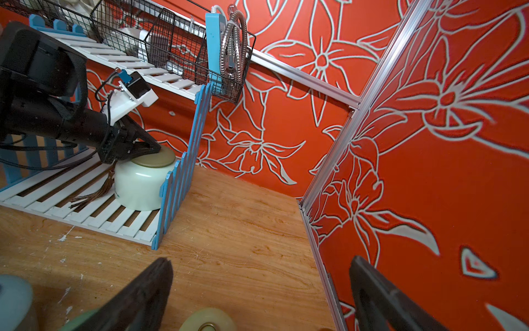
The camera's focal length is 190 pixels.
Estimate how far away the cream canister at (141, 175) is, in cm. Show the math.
Actual size ~ 12.1 cm
Edges: (130, 208), (149, 154)
Apparent size = sqrt((149 - 130)**2 + (208 - 154)**2) = 57 px
Distance from the camera = focal length * actual size / apparent size = 190 * 12.1 / 57 = 40.3 cm
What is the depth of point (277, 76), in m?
0.581
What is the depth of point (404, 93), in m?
0.471
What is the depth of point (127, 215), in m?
0.395
